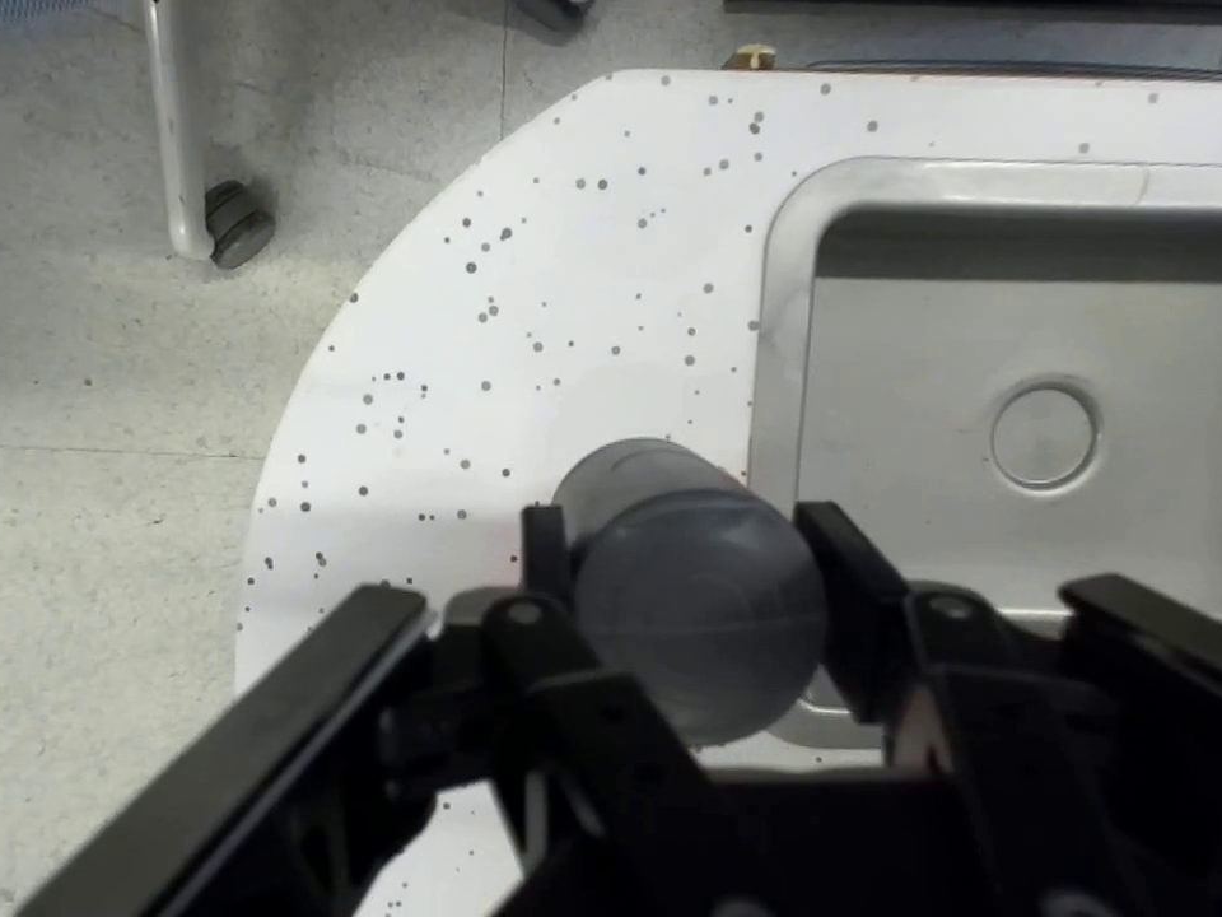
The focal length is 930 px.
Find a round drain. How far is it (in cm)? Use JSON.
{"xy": [1046, 424], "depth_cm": 34.7}
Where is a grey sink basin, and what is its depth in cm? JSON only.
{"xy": [1052, 364], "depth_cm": 34.3}
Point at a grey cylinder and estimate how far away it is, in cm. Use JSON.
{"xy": [702, 615], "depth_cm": 14.6}
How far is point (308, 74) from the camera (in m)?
0.803
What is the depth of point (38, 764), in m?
0.924
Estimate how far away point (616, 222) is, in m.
0.277
